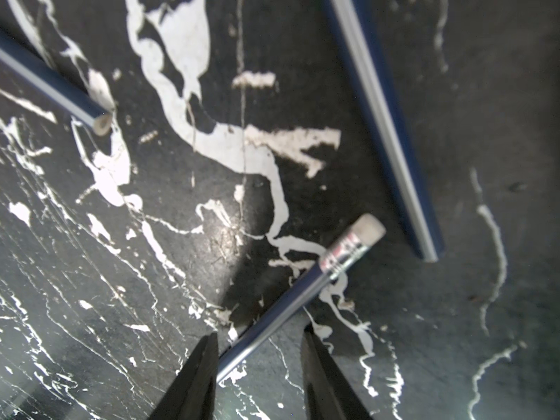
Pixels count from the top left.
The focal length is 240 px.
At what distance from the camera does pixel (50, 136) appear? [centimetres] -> 7.4
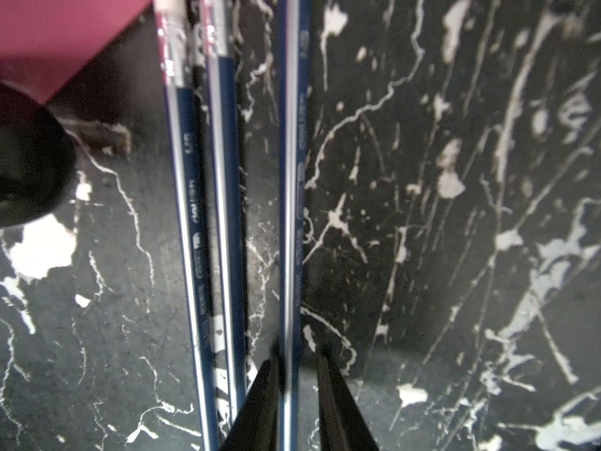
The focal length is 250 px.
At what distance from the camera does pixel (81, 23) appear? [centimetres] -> 6.3
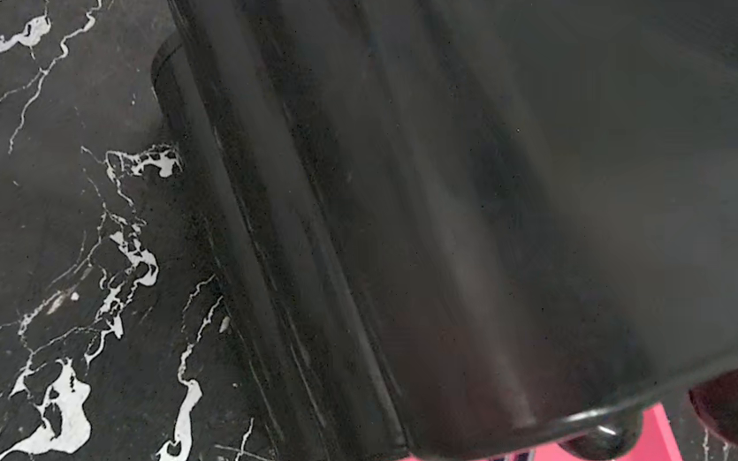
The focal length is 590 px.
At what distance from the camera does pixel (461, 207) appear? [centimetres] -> 14.1
